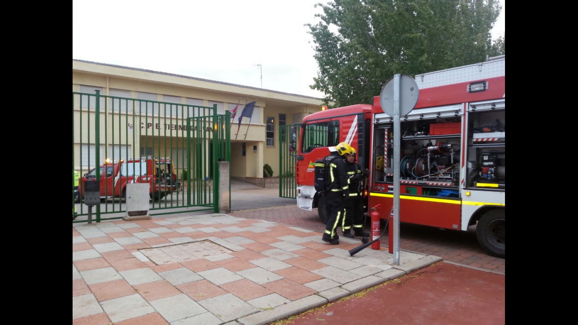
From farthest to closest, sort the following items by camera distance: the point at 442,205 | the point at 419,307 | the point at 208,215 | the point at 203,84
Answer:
the point at 203,84 → the point at 208,215 → the point at 442,205 → the point at 419,307

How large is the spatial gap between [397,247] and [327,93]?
1164 cm

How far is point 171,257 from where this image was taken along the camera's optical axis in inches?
227

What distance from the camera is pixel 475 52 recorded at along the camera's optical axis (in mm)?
14945

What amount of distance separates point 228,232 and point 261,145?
696 inches

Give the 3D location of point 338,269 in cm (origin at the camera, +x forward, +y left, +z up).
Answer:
(521, -71, -152)

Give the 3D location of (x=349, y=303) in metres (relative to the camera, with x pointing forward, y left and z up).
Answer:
(4.09, -0.68, -1.58)

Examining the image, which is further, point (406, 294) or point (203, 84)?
point (203, 84)

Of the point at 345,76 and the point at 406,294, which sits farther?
the point at 345,76

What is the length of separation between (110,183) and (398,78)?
8.61 meters

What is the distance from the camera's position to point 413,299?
165 inches

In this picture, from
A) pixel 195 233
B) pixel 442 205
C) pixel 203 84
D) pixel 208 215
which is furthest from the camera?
pixel 203 84

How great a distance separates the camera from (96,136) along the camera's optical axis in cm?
844

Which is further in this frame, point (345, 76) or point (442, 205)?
point (345, 76)

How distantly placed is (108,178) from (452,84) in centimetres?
902

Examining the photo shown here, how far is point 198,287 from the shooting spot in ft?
14.4

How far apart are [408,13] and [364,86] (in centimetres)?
306

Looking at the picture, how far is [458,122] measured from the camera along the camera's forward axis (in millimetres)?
6309

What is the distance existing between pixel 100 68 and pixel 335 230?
17.2 metres

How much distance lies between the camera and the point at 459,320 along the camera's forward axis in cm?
366

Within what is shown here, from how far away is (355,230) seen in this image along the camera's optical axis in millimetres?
7301

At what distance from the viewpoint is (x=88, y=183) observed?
8.13 meters

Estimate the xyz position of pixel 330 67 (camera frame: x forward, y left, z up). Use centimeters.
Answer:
(1598, -183, 415)
